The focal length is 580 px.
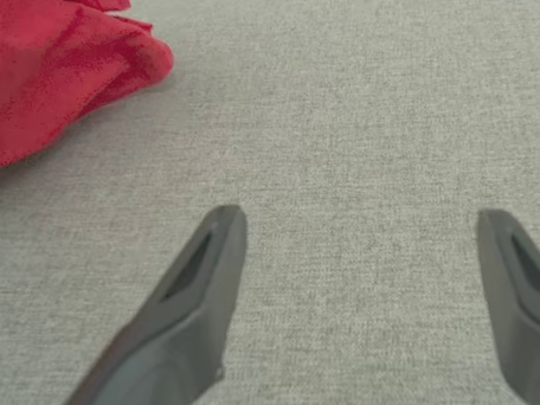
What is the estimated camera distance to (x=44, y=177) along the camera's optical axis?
23.8 centimetres

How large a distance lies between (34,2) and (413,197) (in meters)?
0.147

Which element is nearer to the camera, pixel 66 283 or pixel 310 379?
pixel 310 379

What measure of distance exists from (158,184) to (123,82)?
0.207 feet

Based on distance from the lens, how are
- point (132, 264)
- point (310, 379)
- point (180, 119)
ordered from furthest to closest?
point (180, 119)
point (132, 264)
point (310, 379)

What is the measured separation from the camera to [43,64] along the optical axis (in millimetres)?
221

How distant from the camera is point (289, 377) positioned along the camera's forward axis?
15.8 cm

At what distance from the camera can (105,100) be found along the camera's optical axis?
0.859 ft

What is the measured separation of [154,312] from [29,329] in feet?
0.396

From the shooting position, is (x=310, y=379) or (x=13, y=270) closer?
(x=310, y=379)

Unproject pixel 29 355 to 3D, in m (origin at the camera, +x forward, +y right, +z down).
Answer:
(0.181, -0.069, 0.044)

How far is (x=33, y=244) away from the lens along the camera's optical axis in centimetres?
21.2

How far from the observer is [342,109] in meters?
0.232

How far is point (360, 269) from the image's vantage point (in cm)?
17.6

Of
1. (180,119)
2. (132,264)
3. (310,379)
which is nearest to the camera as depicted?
(310,379)

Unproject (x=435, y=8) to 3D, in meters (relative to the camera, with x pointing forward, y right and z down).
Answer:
(0.282, 0.083, -0.097)

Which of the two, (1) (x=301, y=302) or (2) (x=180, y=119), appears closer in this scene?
(1) (x=301, y=302)

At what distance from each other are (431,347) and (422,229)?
0.134 ft

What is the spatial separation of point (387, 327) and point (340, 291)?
0.018m

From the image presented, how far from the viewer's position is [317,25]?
11.41 inches

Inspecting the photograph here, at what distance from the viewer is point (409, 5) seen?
0.291 meters

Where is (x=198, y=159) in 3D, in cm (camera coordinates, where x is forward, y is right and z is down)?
(22.6, -2.7, -1.7)

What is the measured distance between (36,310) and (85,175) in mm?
60
